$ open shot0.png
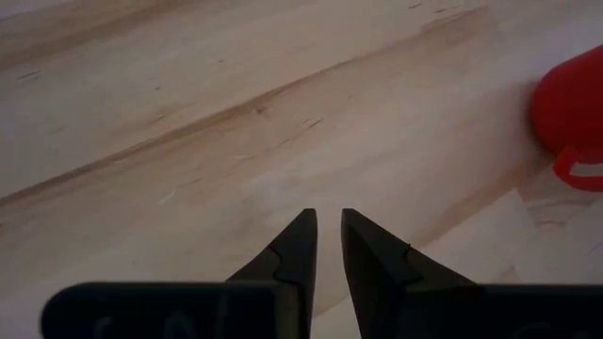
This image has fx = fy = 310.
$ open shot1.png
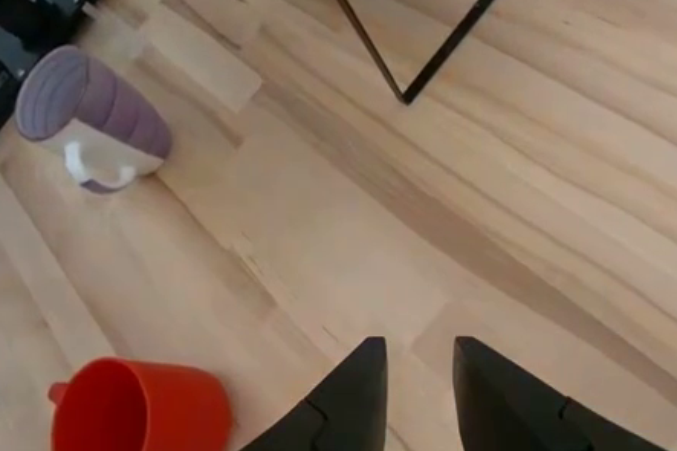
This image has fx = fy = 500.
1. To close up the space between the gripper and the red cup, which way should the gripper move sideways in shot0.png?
right
